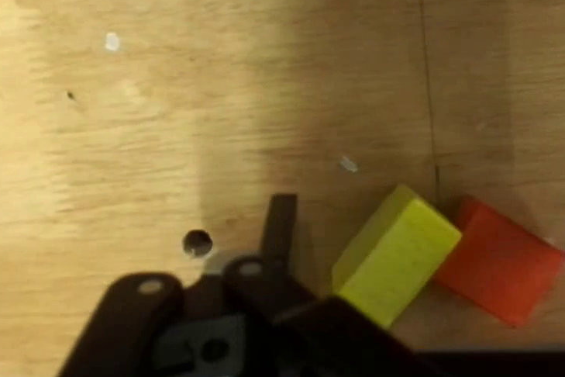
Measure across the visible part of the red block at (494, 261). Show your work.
Physical size ~ 2.7 cm
Opposite edges: (470, 301), (518, 224)
Size in pixels = sqrt((518 - 470)**2 + (301 - 224)**2) = 91 px
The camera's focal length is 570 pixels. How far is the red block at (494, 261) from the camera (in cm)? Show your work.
Depth = focal length * physical size / size in pixels = 570 * 2.7 / 91 = 16.9 cm
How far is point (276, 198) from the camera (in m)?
0.152
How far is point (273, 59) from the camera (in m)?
0.179
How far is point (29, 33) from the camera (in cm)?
17.7
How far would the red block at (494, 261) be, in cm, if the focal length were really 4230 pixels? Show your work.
Depth = focal length * physical size / size in pixels = 4230 * 2.7 / 91 = 125.5 cm
